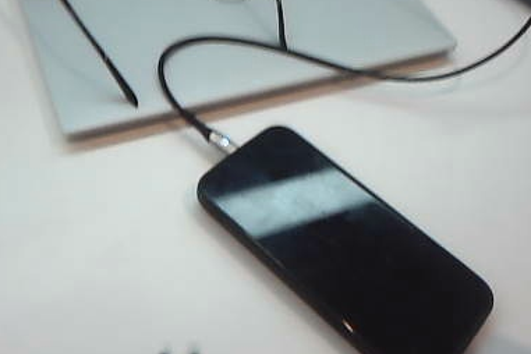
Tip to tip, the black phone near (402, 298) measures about 16.3 cm.
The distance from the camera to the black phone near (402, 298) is 33.5 cm.
